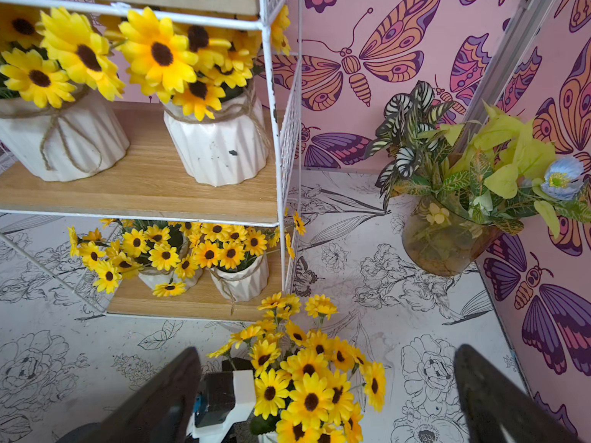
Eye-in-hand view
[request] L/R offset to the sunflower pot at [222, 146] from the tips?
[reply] Just about 98 millimetres left.
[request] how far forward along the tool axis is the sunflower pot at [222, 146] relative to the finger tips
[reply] 174 millimetres forward.
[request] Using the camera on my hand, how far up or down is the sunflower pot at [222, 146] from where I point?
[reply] Approximately 35 millimetres up.
